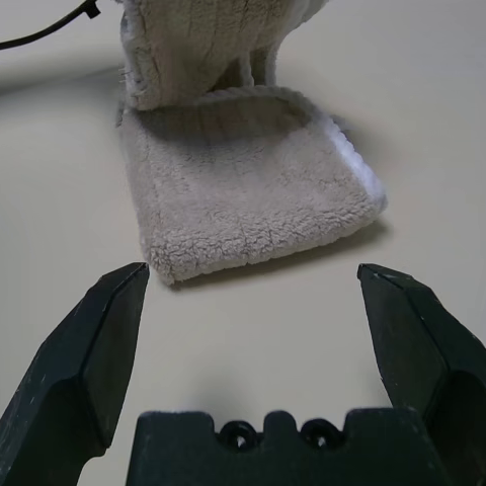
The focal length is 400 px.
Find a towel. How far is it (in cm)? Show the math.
Position in the image: (246, 176)
Edges: (134, 198), (356, 154)
Size in pixels = √((356 − 134)² + (198 − 154)²) = 226 px
Physical size ≈ 13.6 cm
Depth = focal length × physical size / size in pixels = 400 × 13.6 / 226 = 24.1 cm
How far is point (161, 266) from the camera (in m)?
0.206
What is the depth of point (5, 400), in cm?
17.6
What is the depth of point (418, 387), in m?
0.084
